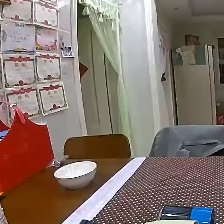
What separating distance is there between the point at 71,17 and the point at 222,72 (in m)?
4.02

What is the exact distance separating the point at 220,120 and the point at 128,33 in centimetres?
306.7

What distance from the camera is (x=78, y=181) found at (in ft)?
2.43

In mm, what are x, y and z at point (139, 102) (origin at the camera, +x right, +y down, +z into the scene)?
(318, -114, 2606)

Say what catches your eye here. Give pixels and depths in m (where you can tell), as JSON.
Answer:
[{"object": "grey jacket", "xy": [199, 142], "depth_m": 1.078}, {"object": "red bag", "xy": [12, 154], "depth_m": 0.898}, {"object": "blue cup", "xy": [192, 215], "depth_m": 0.371}, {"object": "white bowl", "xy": [76, 174]}]

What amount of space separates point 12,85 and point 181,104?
332.3 cm

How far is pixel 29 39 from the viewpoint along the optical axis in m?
1.31

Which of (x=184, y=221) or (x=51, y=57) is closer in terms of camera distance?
(x=184, y=221)

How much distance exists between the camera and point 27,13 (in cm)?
126.8

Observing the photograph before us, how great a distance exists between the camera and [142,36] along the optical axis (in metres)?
2.53

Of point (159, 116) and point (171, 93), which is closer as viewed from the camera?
point (159, 116)

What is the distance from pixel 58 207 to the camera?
2.055ft

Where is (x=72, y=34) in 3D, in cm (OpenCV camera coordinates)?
(-35.3, -64.8, 175.6)

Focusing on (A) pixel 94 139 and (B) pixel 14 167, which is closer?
(B) pixel 14 167

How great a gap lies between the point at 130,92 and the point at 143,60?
39.8 centimetres

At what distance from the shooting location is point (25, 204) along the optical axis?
68.7 centimetres

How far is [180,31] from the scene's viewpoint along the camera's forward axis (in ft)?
14.45

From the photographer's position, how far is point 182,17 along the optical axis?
4191 millimetres
